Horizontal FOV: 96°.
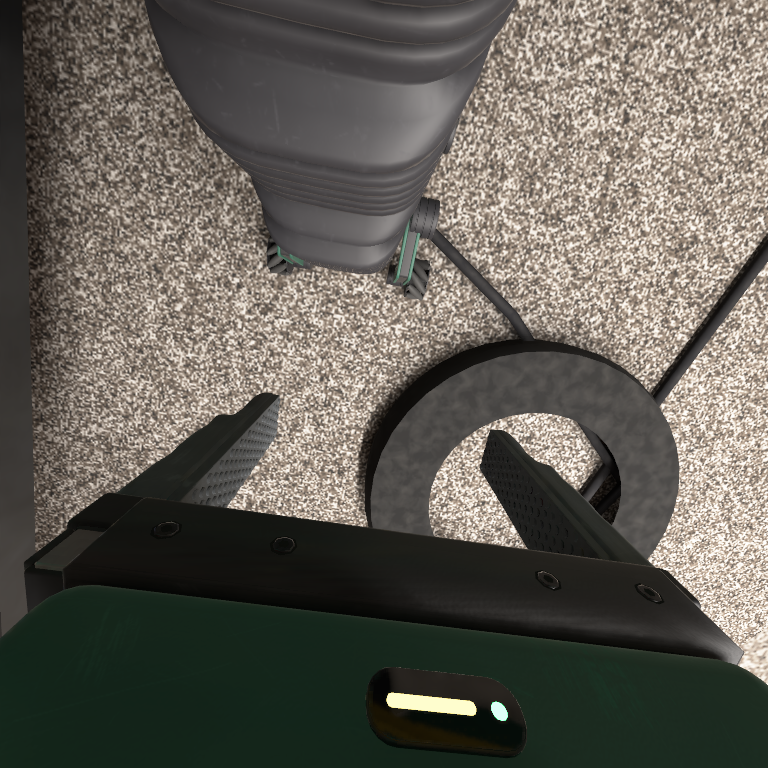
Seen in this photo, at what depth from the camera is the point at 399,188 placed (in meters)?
0.400

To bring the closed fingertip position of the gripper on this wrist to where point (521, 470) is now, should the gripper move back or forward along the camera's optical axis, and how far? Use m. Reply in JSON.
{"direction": "back", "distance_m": 0.040}

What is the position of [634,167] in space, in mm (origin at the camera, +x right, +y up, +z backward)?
(759, 656, -1049)

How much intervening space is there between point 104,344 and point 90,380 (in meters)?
0.141

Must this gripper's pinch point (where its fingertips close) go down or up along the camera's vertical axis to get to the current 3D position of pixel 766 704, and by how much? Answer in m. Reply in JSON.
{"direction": "down", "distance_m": 0.019}

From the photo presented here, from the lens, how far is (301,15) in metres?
0.248

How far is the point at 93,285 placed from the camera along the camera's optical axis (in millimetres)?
1096

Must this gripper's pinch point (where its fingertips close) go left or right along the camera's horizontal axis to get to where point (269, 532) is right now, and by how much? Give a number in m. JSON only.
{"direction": "left", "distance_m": 0.021}

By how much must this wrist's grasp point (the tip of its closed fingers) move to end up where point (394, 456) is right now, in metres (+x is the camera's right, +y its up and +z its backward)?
(0.035, -0.210, -0.943)

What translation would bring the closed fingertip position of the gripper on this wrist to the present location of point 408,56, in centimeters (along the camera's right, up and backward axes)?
(2.0, 29.0, -9.5)

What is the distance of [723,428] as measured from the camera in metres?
1.273

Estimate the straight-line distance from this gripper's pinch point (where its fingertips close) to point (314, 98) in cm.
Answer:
31.8

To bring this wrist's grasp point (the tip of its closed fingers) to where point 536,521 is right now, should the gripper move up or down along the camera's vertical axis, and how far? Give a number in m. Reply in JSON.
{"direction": "down", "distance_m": 0.025}

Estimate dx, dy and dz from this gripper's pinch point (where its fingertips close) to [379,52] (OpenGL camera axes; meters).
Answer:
(-0.003, 0.292, -0.094)

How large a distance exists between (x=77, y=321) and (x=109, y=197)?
1.327 feet

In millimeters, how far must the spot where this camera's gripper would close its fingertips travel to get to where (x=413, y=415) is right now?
917

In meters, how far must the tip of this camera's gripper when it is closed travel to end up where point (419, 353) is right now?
1.007

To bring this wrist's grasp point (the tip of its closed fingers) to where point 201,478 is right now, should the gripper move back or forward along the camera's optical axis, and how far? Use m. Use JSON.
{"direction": "back", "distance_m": 0.087}

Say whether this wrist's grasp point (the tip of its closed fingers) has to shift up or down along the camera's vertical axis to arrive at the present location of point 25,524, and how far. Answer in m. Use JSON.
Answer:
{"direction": "down", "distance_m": 0.133}

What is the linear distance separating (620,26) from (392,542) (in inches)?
59.27
